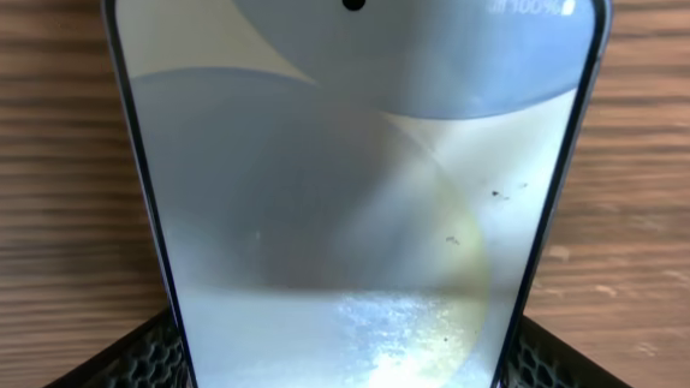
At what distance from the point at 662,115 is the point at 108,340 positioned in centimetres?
14.0

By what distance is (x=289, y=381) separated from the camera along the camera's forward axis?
0.090m

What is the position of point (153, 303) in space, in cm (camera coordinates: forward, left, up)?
(9.7, 4.7, -2.7)

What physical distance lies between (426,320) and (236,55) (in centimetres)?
6.1

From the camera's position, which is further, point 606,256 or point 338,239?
point 606,256

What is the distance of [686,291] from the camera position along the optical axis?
0.099 meters

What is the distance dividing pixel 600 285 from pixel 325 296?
72 mm

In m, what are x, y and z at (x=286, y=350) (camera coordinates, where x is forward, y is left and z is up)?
(0.085, 0.013, -0.034)

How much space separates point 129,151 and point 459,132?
0.064 m

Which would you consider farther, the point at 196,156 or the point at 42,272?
the point at 42,272

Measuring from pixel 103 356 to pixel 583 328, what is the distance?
0.113 m

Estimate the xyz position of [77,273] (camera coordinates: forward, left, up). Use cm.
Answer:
(9.3, 6.3, -1.9)

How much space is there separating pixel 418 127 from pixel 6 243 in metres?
0.094

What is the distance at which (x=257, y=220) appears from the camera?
7.0 centimetres

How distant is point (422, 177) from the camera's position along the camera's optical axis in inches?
2.58

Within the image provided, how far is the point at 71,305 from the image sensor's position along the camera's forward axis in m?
0.097

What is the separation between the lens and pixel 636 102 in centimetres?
7.6

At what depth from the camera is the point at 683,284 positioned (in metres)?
0.098

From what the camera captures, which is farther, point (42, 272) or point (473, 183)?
point (42, 272)

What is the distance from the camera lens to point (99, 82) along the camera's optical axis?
0.072 metres

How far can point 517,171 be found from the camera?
0.212ft
